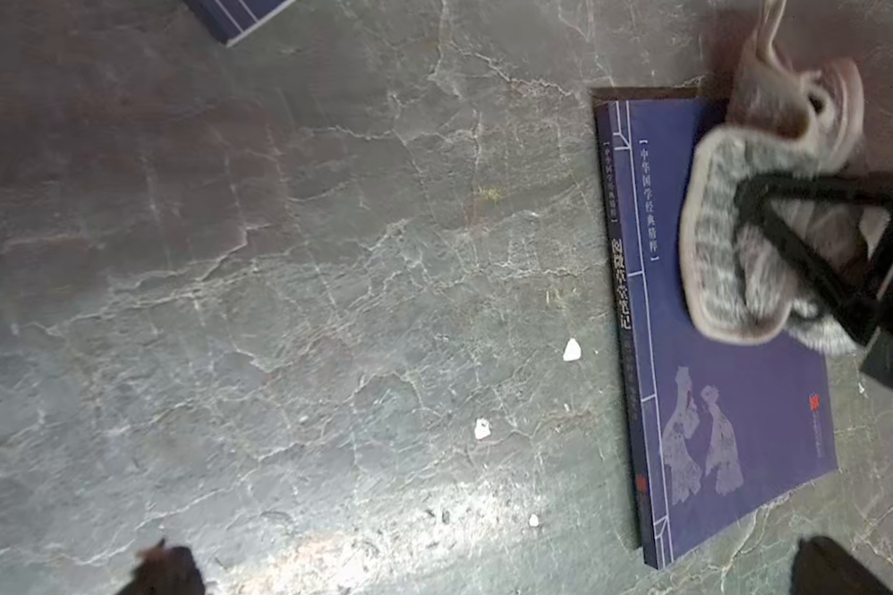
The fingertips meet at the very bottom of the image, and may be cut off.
State whether the bunched grey-pink cloth located at (725, 247) appears left or right of the gripper.
=> Right
What is the forward (approach-axis) distance from the jaw tips to the bunched grey-pink cloth located at (725, 247)?
=> 0.181 metres
